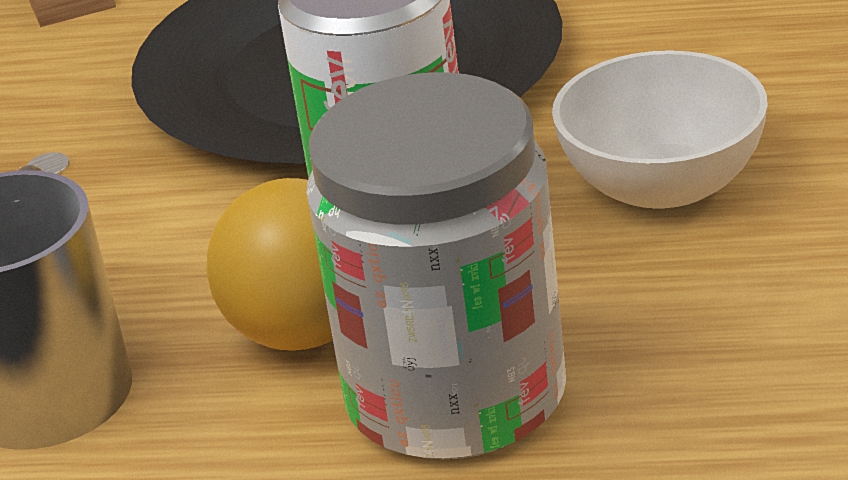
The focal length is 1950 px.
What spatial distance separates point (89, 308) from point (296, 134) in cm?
18.9

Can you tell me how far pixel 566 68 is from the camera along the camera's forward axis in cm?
91.9

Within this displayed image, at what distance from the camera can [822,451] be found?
2.243ft

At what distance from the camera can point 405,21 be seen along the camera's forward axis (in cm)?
72.8

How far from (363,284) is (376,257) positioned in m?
0.01

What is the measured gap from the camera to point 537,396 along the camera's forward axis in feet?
2.28

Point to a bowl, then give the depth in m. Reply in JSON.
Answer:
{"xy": [660, 125], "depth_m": 0.851}

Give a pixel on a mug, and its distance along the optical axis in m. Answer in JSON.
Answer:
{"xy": [54, 315], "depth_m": 0.706}

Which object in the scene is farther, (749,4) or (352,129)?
(749,4)

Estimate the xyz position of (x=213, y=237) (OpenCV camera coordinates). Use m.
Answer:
(-0.080, -0.001, 0.743)

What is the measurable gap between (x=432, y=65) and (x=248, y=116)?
18.1cm

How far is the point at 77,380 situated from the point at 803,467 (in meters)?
0.27

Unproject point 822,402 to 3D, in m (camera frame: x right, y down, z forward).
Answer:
(0.144, 0.059, 0.705)

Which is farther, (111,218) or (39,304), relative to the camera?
(111,218)

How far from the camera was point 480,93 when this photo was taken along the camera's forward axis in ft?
2.22

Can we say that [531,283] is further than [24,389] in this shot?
No

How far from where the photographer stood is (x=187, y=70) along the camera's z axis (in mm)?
938

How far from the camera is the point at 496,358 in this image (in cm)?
67.3

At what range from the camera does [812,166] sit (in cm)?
82.9
